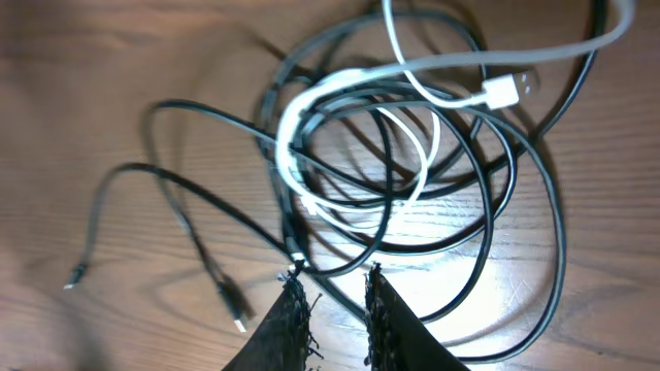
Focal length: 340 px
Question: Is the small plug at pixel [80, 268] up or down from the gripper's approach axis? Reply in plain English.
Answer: Shift down.

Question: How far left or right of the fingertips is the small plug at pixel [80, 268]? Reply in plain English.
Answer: Looks like 0.264 m to the left.

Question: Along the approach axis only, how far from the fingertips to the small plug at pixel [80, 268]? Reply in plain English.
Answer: Close to 0.210 m.

